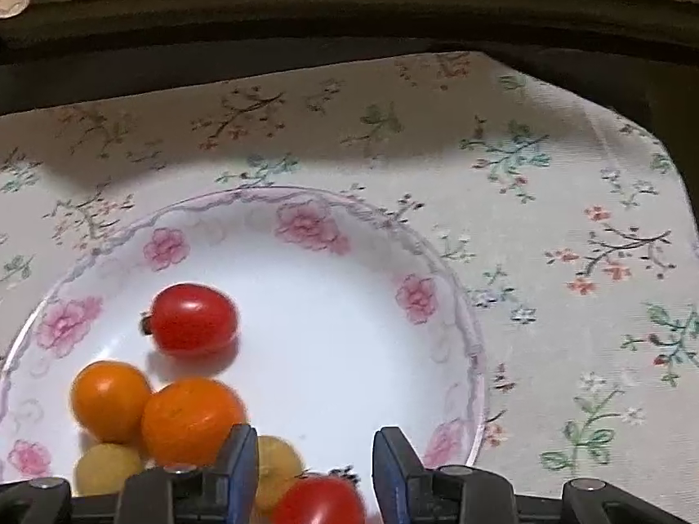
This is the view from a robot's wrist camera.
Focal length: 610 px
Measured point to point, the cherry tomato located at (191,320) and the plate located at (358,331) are 7cm apart.
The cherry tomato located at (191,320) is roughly 4cm across.
